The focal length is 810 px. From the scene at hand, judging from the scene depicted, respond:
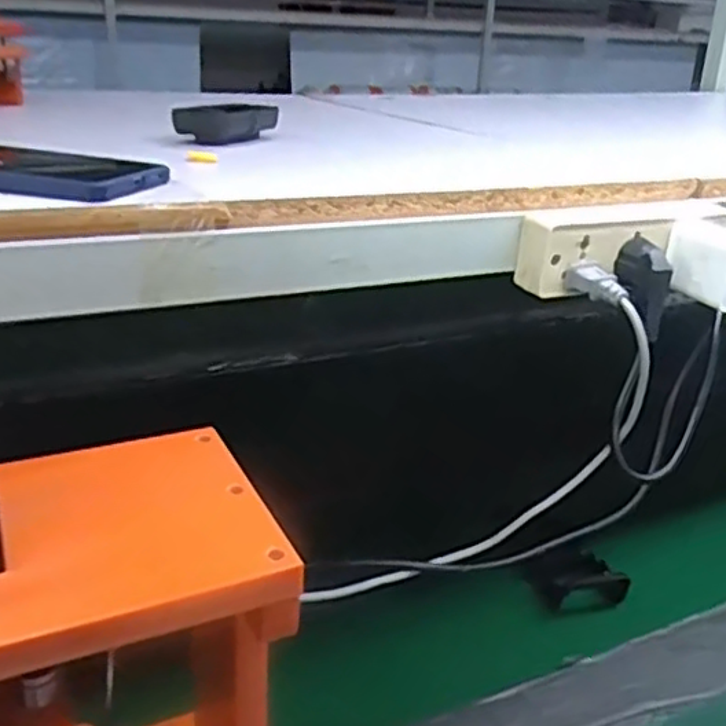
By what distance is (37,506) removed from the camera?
0.35m

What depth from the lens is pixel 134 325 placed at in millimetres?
1115

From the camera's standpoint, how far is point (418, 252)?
0.51m

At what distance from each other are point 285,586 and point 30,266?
18.9 centimetres

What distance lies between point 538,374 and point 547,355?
4.1 cm

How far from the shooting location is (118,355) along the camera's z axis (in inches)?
44.91

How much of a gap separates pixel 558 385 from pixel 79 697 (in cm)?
116.0

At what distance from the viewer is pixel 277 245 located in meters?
0.46

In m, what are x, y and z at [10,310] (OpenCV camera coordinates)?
(-0.165, -0.025, 0.381)

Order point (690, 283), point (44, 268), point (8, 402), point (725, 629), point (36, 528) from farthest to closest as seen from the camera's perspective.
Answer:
point (8, 402), point (725, 629), point (690, 283), point (44, 268), point (36, 528)

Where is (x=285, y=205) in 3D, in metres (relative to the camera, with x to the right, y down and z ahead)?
(-0.045, -0.091, 0.469)

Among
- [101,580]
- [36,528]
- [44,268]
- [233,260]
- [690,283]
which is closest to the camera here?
[101,580]

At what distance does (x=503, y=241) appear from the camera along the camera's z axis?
1.763 feet

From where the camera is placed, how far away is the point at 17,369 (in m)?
1.06

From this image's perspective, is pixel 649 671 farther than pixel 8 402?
No

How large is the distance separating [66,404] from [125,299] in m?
0.76

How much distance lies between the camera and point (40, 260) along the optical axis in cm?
37.7

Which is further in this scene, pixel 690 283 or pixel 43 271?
pixel 690 283

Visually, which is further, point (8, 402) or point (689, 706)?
point (8, 402)

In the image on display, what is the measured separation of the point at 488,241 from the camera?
20.91 inches

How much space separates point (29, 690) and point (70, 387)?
2.865 ft

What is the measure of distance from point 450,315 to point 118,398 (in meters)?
0.60

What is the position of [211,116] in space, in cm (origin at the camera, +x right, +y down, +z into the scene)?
(-12.3, -20.0, 65.5)
